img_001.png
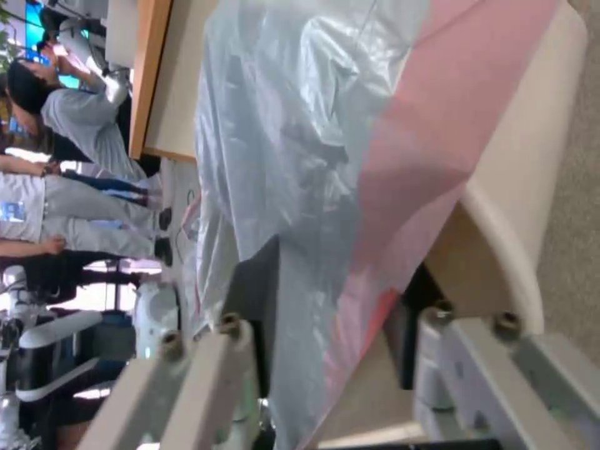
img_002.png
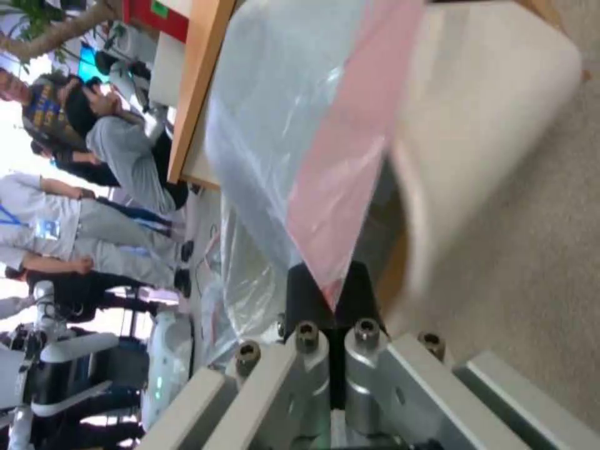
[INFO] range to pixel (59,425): 1.72 m
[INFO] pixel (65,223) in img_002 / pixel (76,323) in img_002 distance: 0.50 m
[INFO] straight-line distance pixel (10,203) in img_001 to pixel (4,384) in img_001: 0.77 m
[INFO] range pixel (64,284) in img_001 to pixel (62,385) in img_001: 0.46 m
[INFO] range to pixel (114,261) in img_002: 2.13 m
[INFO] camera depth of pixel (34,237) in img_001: 1.82 m
